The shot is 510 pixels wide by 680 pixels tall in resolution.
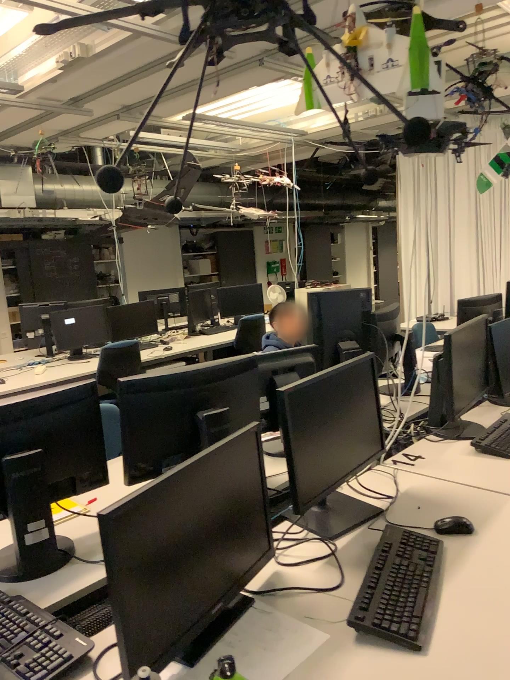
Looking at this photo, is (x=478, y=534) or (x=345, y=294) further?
(x=345, y=294)

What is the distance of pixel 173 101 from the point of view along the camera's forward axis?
14.8 ft

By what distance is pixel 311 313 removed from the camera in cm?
274

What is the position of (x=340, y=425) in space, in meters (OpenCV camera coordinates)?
(0.27, 0.29, 1.78)

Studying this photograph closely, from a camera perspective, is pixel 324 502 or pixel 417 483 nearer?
pixel 324 502

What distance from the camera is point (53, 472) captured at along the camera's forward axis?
170cm

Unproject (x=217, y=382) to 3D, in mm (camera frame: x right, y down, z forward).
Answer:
(-126, 175, 1977)

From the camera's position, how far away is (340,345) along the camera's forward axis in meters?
2.76

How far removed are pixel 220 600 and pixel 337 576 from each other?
0.32 meters

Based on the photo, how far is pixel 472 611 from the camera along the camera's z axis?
1.29 metres

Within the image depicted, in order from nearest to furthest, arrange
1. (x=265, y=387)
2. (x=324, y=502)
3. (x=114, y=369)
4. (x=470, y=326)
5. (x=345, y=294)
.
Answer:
(x=324, y=502)
(x=265, y=387)
(x=470, y=326)
(x=345, y=294)
(x=114, y=369)

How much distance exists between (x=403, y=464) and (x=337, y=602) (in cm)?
89

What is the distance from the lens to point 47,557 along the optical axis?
162cm

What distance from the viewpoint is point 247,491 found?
1456 mm

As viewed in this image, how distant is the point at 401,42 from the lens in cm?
149

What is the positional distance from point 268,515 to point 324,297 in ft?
4.62

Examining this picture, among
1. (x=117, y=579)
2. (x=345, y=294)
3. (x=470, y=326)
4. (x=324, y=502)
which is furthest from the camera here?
(x=345, y=294)

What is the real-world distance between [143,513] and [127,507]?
5 cm

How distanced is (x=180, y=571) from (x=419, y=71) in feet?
4.35

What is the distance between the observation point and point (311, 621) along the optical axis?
129 cm

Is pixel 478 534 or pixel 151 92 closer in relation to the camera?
pixel 478 534

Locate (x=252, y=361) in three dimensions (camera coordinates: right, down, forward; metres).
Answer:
(-0.01, 0.11, 2.23)

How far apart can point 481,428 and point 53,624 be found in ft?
6.12
